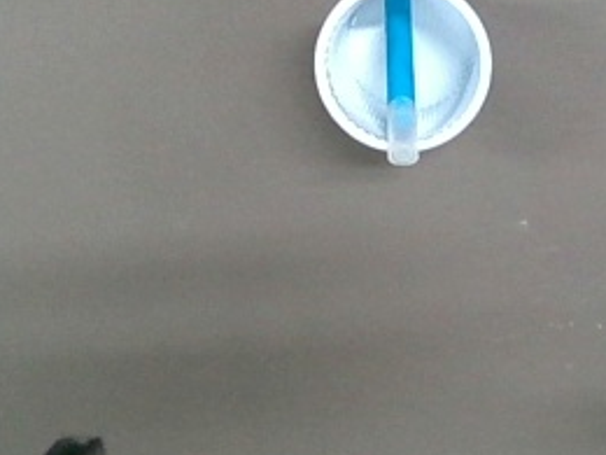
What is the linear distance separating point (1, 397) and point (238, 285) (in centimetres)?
18.4

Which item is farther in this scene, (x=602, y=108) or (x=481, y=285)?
(x=481, y=285)

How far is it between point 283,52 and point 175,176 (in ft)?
0.348

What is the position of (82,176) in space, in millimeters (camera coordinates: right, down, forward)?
(-140, -34, 599)

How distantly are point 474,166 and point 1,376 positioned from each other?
349 mm

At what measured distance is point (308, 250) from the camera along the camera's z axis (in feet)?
1.945

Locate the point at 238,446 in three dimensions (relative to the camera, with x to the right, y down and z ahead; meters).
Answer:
(-0.042, 0.148, 0.637)

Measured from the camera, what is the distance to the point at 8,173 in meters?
0.606

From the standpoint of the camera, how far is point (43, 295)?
62.5 centimetres

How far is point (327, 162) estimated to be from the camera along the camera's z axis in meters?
0.575

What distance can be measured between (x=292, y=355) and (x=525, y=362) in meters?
0.155

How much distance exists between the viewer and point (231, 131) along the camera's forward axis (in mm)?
578

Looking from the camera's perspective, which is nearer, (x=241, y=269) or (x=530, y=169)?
(x=530, y=169)

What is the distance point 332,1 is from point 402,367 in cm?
24.4

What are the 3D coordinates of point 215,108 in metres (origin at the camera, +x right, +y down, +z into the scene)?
(-0.054, -0.076, 0.575)

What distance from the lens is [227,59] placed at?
566mm

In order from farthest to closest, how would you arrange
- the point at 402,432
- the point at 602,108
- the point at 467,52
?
the point at 402,432 → the point at 602,108 → the point at 467,52

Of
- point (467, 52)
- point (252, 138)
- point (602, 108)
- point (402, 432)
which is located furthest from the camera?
point (402, 432)

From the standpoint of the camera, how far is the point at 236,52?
22.21 inches

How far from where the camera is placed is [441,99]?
1.762 ft

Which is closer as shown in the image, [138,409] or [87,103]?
[87,103]

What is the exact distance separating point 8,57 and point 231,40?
0.142 m

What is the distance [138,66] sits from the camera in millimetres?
575
